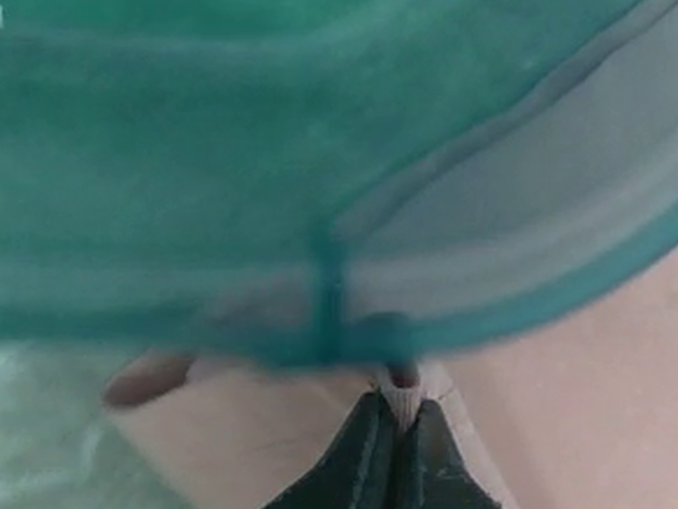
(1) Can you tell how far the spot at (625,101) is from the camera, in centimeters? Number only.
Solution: 21.4
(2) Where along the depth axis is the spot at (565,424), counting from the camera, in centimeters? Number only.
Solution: 23.2
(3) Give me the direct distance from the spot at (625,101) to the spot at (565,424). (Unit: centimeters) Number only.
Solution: 8.4
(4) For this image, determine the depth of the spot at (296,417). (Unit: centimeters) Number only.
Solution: 20.8
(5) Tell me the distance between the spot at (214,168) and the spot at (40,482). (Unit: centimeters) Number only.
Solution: 7.7
